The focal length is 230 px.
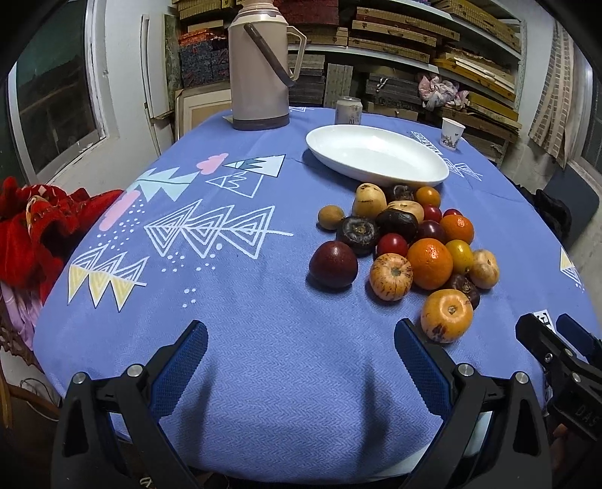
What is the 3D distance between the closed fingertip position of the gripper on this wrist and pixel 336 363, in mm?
53

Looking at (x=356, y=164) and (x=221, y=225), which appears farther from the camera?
(x=356, y=164)

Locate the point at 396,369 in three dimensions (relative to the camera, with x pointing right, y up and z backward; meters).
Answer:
(0.069, -0.083, -0.145)

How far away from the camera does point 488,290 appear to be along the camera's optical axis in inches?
7.62

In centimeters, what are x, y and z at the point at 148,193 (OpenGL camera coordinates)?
(-24.7, 10.0, -30.2)

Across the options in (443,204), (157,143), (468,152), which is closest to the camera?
(443,204)

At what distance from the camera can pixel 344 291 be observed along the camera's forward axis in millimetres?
195

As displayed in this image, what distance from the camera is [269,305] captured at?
185 millimetres

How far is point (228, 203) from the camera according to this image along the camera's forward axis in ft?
0.94

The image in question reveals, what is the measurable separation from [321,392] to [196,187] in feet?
1.05

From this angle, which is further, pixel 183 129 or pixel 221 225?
pixel 183 129

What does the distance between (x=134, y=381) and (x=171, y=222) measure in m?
0.24

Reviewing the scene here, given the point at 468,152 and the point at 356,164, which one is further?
the point at 468,152

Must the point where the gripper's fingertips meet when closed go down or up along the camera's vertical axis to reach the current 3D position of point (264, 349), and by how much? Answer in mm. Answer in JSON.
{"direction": "down", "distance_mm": 33}

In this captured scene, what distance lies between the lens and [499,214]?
30.1cm

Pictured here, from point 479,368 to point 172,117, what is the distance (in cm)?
192.6

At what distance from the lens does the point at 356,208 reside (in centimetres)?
24.3

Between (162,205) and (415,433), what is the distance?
38.4cm

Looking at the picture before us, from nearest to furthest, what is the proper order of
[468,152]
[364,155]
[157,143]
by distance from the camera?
[364,155] < [468,152] < [157,143]

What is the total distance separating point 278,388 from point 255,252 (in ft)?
0.43

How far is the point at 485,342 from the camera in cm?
15.2

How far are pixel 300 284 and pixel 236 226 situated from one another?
4.16 inches

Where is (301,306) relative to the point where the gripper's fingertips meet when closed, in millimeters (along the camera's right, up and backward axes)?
(0, -6, -54)

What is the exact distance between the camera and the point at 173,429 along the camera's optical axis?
0.11 m

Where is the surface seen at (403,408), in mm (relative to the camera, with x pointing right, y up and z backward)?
(70, -105, -123)

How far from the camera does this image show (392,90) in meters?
1.12

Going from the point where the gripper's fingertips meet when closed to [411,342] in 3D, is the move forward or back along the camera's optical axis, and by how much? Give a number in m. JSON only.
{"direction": "back", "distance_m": 0.039}
